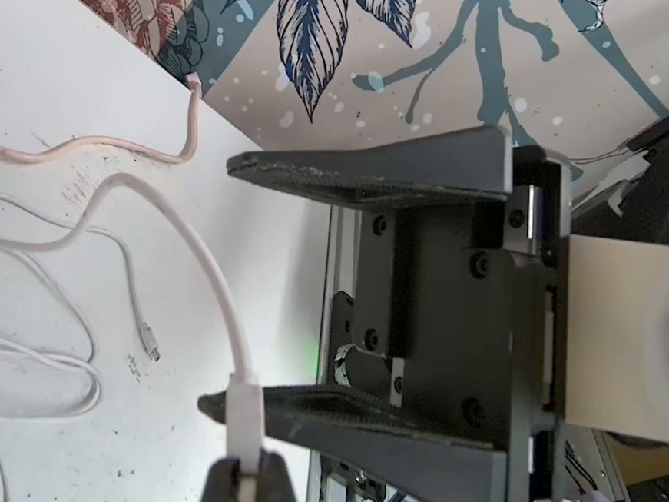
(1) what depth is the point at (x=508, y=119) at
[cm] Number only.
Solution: 73.0
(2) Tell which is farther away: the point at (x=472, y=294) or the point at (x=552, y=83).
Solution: point at (x=552, y=83)
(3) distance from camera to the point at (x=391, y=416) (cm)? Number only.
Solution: 17.3
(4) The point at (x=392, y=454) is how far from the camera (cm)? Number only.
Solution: 14.9
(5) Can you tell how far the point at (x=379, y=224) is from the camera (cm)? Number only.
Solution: 20.7
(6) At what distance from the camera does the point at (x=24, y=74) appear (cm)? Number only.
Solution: 44.0
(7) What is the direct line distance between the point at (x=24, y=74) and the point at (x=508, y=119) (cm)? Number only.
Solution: 59.5
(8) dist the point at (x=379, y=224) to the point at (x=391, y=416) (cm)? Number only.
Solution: 6.7
